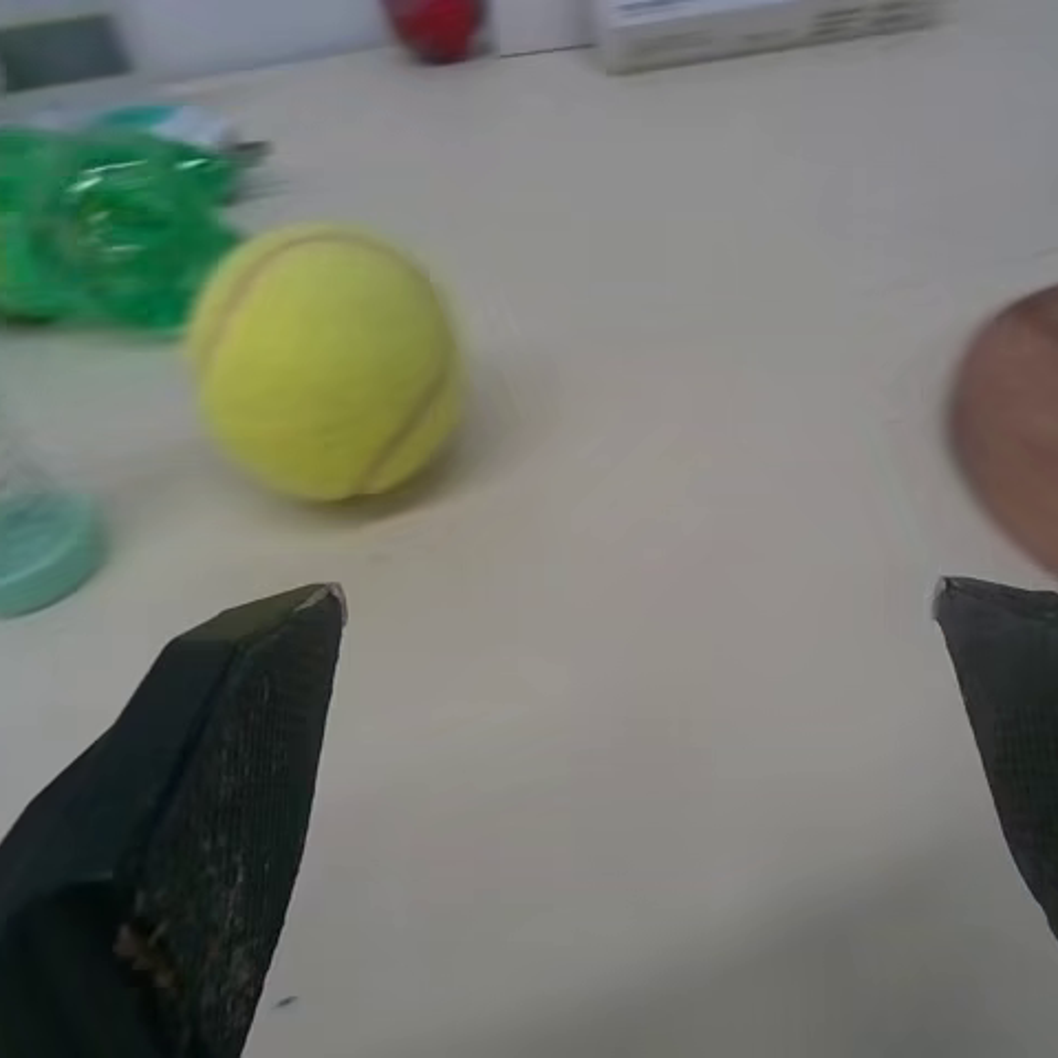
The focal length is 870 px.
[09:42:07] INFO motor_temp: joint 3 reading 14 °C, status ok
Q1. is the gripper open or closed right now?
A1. it's open, with a wide gap between the two fingers.

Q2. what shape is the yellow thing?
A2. round, like a sphere

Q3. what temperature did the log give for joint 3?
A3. the log gave 14 °C for joint 3.

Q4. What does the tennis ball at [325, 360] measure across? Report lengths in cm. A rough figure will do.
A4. 6 cm.

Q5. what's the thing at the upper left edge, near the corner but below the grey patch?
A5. it's something shiny, green and see-through, like crinkled plastic.

